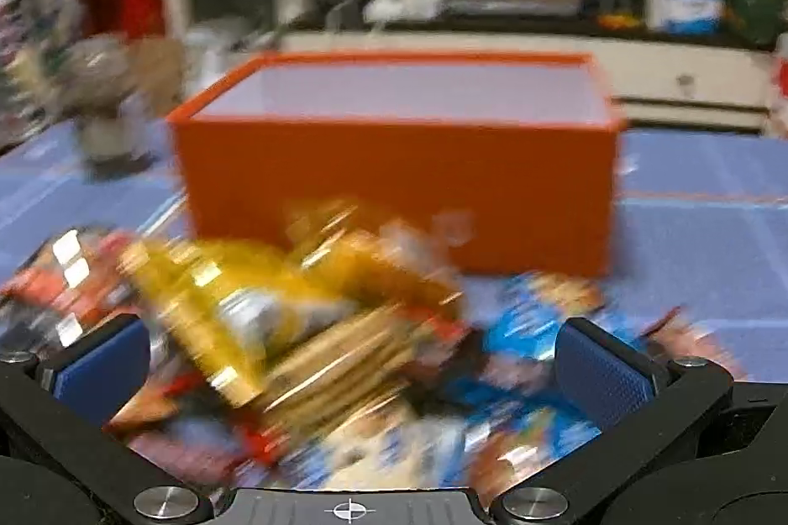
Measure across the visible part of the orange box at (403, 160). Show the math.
True size ≈ 27.0 cm
Edge pixels: (176, 155), (614, 166)
Size in the image = √((614 − 176)² + (166 − 155)²) = 438 px
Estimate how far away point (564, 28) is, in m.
1.528
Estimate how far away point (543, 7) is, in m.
1.596
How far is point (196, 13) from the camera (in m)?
1.975
